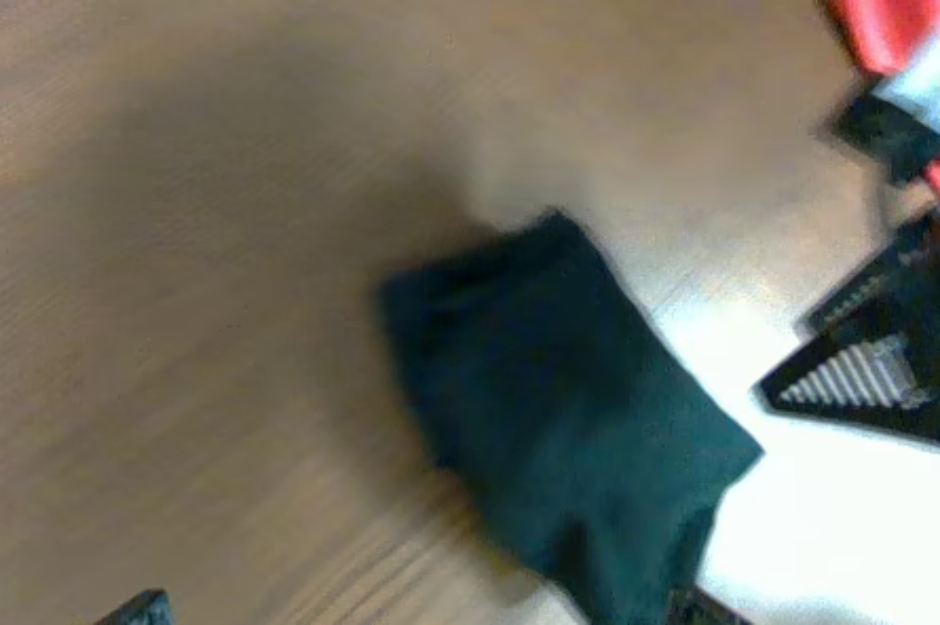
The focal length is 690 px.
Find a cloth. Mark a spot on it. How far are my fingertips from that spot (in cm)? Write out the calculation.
Where the fingertips would meet: pixel (418, 623), depth ≈ 9.5 cm
Cloth: pixel (598, 455), depth ≈ 34.0 cm
Ahead = object depth − fingertip depth = 34.0 − 9.5 = 24.5 cm
Right of the fingertips ≈ 8.7 cm
Down from the fingertips ≈ 0.3 cm
Straight-line distance = √(ahead² + right² + down²) = √(24.5² + 8.7² + 0.3²) = 26.0 cm
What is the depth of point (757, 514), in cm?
42.4
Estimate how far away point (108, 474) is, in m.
0.311
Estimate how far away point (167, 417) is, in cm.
32.1
